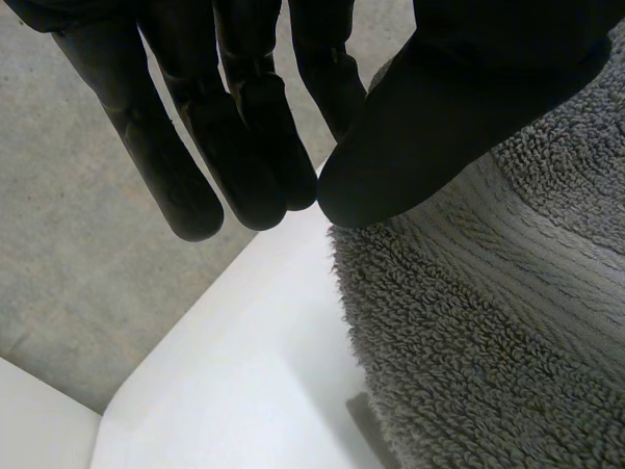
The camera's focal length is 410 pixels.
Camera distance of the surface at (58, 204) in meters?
0.498
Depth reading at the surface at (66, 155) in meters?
0.491
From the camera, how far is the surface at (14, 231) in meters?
0.486
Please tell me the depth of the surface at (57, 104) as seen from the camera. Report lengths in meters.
0.479
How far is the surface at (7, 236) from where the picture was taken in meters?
0.485
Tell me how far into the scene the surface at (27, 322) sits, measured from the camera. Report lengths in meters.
0.509
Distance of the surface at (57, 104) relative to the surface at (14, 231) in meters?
0.163
